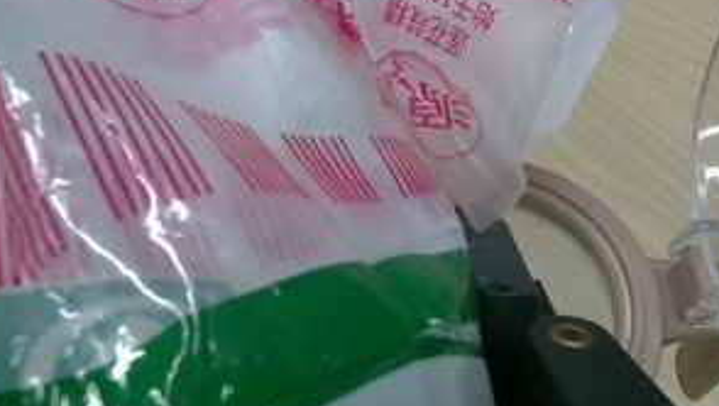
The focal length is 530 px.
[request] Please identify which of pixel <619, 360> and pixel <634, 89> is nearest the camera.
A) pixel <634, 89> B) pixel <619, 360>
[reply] B) pixel <619, 360>
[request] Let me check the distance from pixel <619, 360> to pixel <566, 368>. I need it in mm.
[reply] 7 millimeters
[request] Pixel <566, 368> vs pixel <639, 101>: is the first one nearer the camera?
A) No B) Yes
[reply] B) Yes
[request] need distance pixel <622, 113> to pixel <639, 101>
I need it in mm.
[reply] 13 millimeters
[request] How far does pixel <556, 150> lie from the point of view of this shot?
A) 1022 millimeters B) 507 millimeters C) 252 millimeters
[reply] C) 252 millimeters
